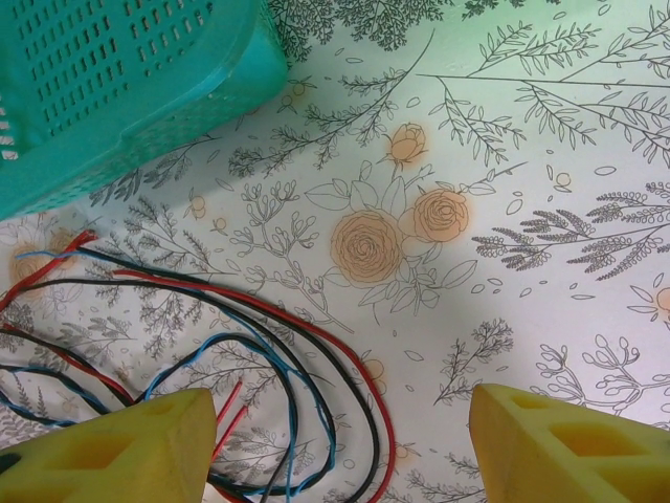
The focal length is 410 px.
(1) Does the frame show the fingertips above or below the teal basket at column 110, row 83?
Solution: below
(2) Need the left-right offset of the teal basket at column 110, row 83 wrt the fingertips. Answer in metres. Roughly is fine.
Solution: left by 0.15 metres
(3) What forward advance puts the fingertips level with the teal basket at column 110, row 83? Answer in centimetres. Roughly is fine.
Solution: about 21 centimetres
